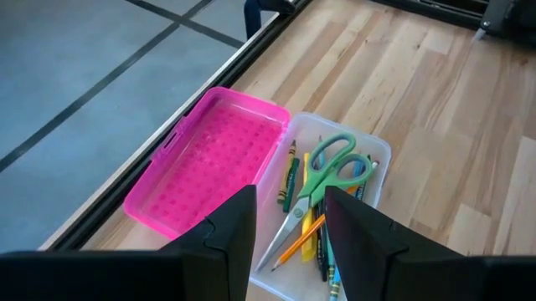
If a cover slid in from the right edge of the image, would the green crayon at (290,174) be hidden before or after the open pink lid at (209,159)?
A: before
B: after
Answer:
A
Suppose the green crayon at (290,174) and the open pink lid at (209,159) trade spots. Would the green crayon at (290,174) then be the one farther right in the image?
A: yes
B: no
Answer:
B
